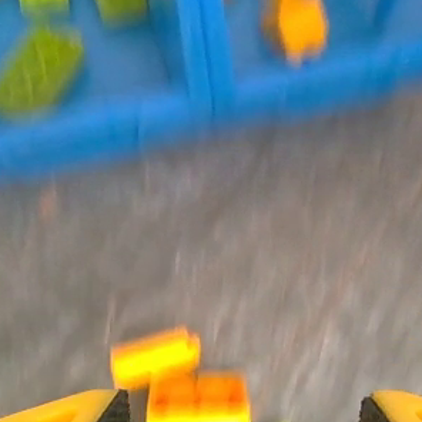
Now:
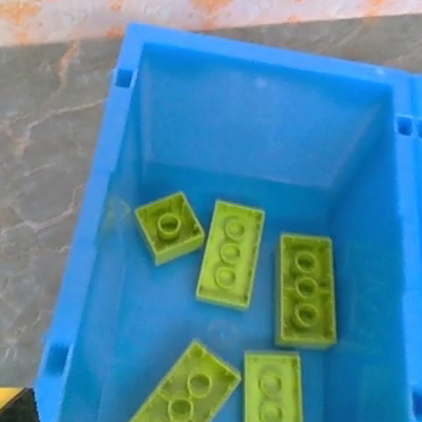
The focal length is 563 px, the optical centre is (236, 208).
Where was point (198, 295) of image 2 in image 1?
[24, 9]
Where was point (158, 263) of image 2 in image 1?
out of view
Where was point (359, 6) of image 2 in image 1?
out of view
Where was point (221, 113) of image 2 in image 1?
out of view
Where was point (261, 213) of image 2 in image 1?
out of view
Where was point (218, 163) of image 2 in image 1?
out of view
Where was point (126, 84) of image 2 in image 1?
out of view
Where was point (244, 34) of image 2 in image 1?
out of view
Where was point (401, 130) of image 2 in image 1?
out of view
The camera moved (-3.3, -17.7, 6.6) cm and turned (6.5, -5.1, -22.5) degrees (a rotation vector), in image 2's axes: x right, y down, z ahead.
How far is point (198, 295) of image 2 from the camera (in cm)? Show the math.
Same point in image 1: (24, 9)
Lens distortion: small
Without the rotation = (24, 9) rotated by (-6.5, 5.1, 22.5) degrees = (159, 29)
Parallax in y = 29 - 295 = -266 px
Pixels from centre = 29 - 208 = -179 px
Depth = (focal length · move down - pixels from centre · move ahead) / parallax = (563 · (-17.7) - (-179) · 6.6) / (-266) = (-9965.1 - (-1181.4)) / (-266) = -8783.7 / (-266) = 33.0 cm
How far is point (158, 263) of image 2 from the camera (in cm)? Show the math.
Same point in image 1: out of view, so can't triangulate
Depth ≈ 33.5 cm
